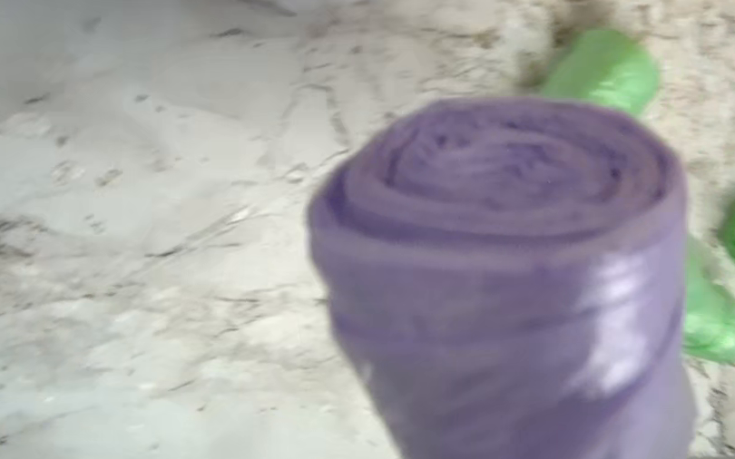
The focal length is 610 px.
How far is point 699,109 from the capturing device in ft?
0.859

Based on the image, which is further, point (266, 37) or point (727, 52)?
point (727, 52)

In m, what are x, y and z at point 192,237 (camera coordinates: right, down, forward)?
(-0.050, 0.001, 0.214)

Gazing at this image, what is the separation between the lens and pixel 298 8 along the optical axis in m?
0.200

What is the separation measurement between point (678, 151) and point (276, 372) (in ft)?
0.637

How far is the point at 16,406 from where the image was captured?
21.6 cm

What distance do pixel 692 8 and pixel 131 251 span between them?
9.32 inches

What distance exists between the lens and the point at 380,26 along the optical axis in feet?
0.686

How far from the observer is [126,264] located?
0.211 metres

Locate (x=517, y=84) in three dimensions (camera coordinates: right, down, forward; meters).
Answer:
(0.059, -0.053, 0.231)

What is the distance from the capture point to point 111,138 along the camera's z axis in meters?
0.199

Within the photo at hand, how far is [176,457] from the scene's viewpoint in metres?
0.235

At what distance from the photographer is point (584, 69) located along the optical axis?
0.213 metres

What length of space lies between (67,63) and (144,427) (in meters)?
0.108

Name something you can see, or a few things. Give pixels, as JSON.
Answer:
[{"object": "purple roll", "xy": [507, 294]}]

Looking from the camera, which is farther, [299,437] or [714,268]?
[714,268]

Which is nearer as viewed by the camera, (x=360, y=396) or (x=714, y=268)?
(x=360, y=396)

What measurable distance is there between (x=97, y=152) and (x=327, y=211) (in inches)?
5.67
